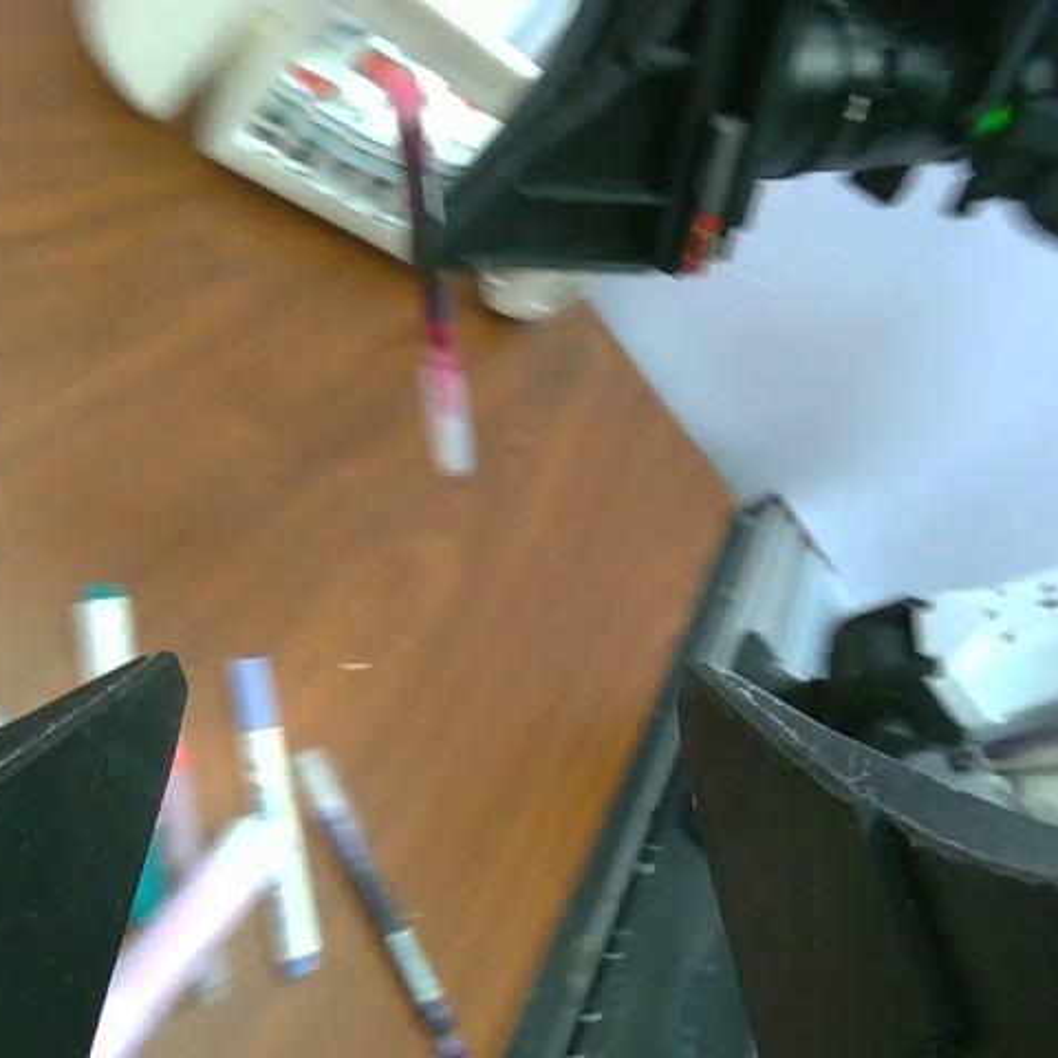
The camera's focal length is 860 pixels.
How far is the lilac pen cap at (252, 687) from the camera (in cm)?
35.6
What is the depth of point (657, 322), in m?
0.777
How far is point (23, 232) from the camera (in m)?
0.376
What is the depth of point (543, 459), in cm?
58.1
